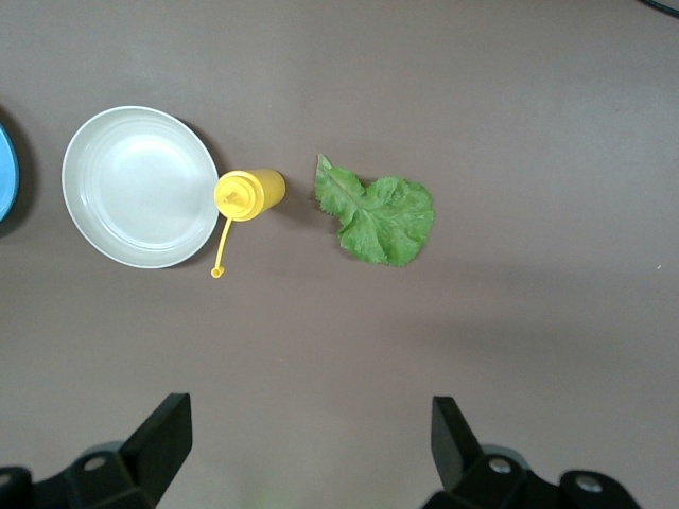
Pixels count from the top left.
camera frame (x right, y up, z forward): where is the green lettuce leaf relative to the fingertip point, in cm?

[6.5, 10.9, 34.9]

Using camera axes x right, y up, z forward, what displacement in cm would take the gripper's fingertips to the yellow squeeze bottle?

[-7.7, 11.7, 20.7]

